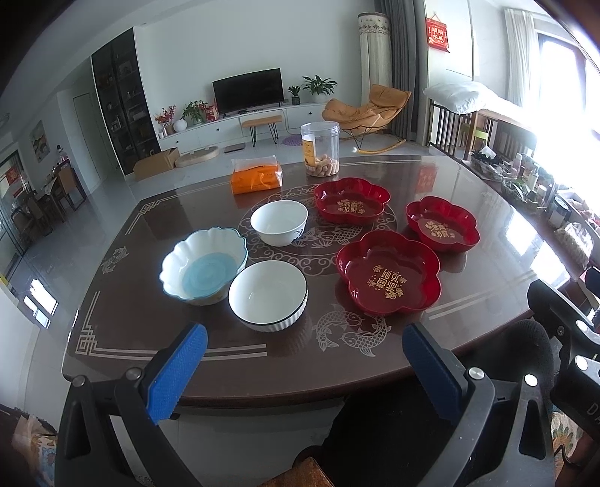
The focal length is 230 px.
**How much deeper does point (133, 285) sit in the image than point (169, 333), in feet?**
About 0.3 feet further away.

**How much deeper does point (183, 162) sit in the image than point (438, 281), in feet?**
About 6.8 feet further away.

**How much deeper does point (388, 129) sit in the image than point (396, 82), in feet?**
About 1.6 feet further away.

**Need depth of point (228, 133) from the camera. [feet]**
I'd say 8.3 feet.

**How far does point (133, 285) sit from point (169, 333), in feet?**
That's roughly 0.6 feet.

